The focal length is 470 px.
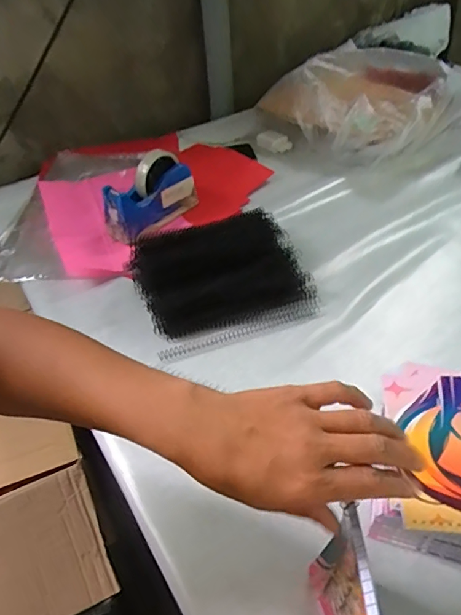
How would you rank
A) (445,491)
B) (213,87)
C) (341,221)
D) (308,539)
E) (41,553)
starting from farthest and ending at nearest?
(213,87) → (341,221) → (41,553) → (308,539) → (445,491)

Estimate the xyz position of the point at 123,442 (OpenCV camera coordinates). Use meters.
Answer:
(-0.110, 0.139, 0.489)

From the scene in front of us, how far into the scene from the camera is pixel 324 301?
0.653 meters

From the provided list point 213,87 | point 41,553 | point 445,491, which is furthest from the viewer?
point 213,87

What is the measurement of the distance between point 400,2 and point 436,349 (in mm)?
1140

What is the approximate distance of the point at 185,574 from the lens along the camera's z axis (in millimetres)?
432

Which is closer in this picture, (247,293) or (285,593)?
(285,593)

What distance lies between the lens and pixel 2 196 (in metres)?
0.908

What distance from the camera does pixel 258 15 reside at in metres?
1.034

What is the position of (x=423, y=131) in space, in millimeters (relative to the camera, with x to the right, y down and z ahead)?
(348, -317, 853)

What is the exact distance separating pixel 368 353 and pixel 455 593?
0.261 meters

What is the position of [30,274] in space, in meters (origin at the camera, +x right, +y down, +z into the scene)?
(-0.300, -0.049, 0.708)

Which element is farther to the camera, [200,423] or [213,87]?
[213,87]

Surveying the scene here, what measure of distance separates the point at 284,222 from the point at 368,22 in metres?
0.842

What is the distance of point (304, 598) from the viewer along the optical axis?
39.7 centimetres

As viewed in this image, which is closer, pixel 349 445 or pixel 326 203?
pixel 349 445

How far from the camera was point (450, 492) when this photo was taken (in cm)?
36.9

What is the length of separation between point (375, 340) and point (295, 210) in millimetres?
313

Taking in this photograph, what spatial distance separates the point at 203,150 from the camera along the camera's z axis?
3.057ft

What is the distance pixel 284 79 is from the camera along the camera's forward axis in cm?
95.3

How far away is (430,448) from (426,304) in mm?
284

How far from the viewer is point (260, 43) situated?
1.087 m

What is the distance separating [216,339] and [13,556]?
1.205 ft
